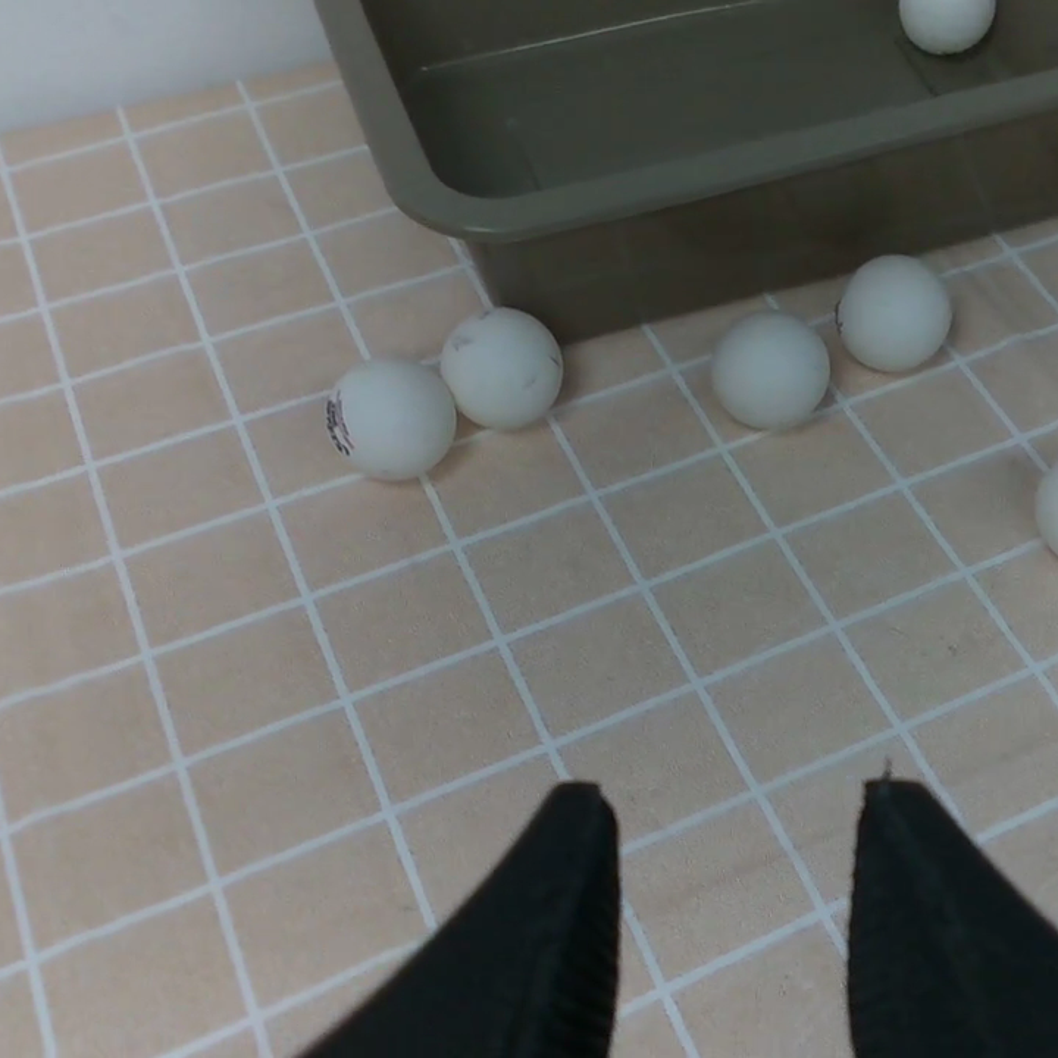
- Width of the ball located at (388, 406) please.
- about 3.9 cm
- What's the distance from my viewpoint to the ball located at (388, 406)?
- about 41.0 cm
